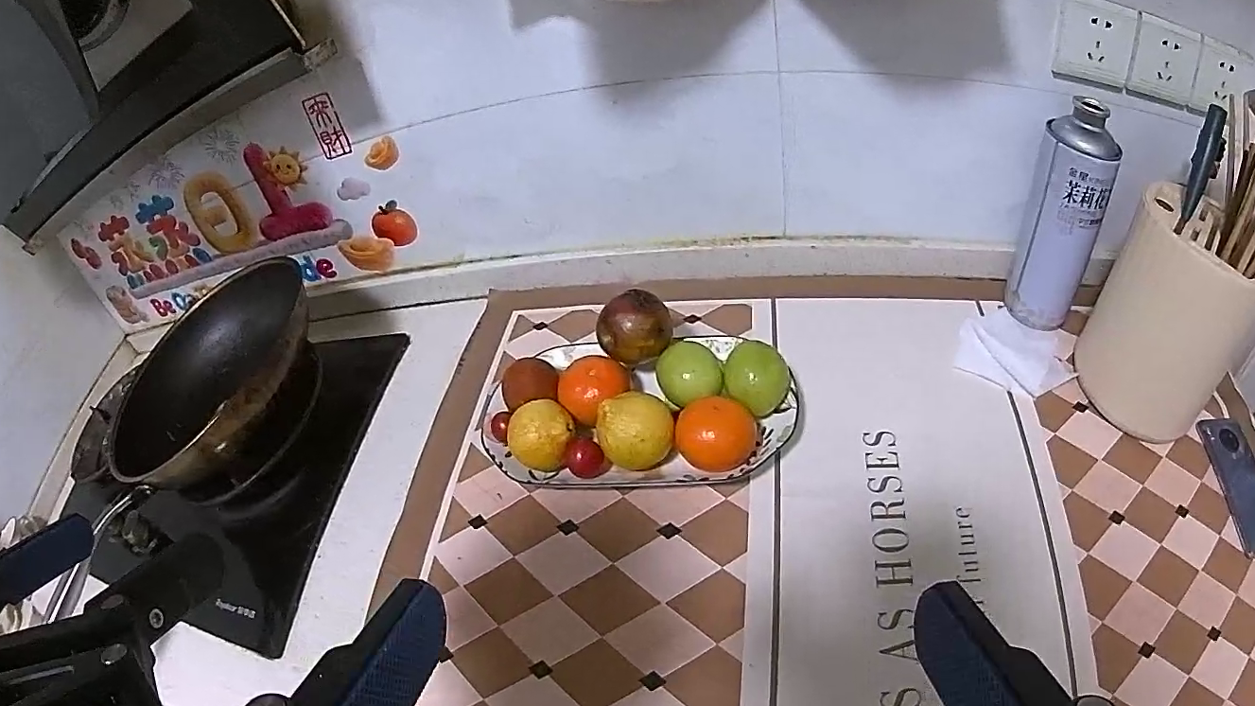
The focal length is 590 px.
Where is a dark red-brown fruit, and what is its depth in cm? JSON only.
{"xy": [633, 326], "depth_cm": 48.4}
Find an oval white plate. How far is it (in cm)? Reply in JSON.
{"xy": [782, 431], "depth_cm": 47.0}
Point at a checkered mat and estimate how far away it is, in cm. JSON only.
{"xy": [588, 610], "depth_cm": 41.8}
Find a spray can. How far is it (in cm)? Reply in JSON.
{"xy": [1066, 213], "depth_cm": 42.4}
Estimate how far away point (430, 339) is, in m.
0.640
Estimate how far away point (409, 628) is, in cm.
9.8
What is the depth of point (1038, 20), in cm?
35.4
